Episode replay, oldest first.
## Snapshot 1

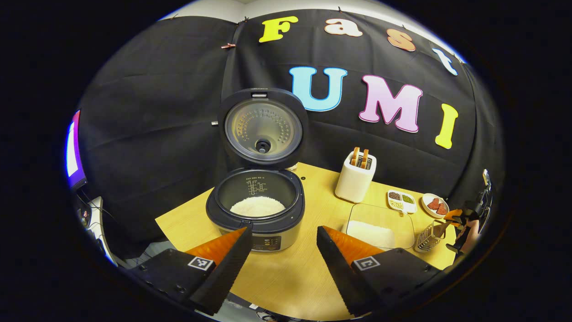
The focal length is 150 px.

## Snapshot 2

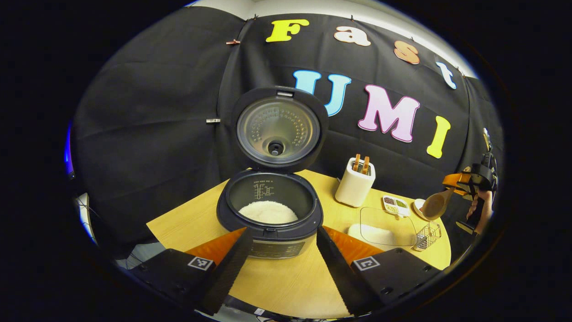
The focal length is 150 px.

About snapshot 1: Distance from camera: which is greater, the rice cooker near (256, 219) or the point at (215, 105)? point at (215, 105)
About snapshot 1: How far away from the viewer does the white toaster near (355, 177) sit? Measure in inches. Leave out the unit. 18.2
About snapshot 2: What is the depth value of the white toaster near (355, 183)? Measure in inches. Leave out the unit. 19.1
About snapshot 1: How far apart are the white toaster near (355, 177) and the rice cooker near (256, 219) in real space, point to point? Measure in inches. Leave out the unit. 14.7
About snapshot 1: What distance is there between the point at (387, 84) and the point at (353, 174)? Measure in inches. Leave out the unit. 22.4
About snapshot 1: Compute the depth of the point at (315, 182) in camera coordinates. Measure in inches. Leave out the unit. 25.6
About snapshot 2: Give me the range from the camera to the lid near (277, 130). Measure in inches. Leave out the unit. 13.8
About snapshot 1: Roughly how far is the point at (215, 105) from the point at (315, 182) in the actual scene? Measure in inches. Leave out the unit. 35.0
